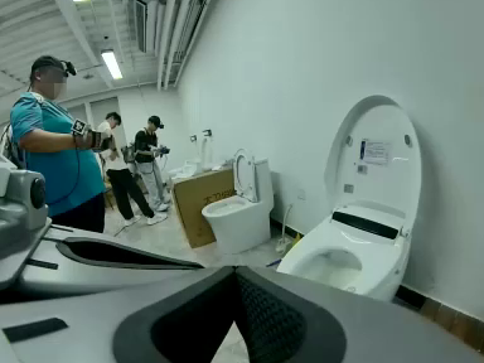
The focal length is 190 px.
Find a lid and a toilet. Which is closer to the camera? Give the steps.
Lid: at (374, 159), depth ≈ 70.5 cm
Toilet: at (237, 219), depth ≈ 144.2 cm
Compare the depths: 70.5 < 144.2
Answer: lid
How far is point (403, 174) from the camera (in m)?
0.60
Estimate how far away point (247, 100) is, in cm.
160.3
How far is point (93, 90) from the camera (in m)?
4.26
